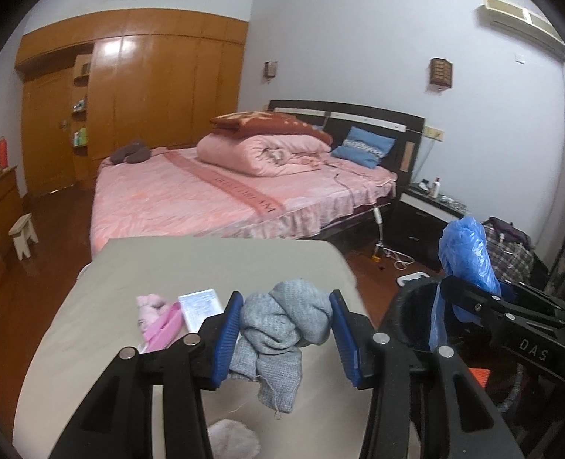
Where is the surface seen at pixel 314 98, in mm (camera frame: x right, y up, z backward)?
(341, 1415, -2141)

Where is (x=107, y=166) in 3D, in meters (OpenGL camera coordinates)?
(-1.351, 0.503, -1.316)

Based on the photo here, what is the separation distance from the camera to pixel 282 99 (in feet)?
8.083

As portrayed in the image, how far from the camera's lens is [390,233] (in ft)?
5.019

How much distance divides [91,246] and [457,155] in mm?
2199

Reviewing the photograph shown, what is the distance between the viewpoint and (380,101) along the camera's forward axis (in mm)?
1639

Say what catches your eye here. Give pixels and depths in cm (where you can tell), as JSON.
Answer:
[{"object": "white box", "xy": [200, 309], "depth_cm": 28.4}, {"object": "black trash bin", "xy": [411, 318], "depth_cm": 38.1}, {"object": "pink mask", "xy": [163, 324], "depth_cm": 24.6}, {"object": "white wad", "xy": [232, 442]}, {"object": "knotted grey sock", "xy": [281, 329], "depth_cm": 9.9}]

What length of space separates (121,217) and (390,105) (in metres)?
2.038

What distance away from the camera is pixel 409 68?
1323 millimetres

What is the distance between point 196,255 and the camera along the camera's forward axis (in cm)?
44.0

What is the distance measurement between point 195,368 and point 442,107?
202.8 cm

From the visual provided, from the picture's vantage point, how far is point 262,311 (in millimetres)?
104

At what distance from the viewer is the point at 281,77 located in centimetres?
238.6

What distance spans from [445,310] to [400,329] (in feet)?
0.608

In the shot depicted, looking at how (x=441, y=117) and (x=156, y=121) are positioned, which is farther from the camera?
(x=156, y=121)

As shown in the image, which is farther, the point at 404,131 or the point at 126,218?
the point at 404,131

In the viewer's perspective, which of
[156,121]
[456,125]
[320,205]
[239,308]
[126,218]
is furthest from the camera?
[156,121]

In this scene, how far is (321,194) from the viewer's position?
3.569ft
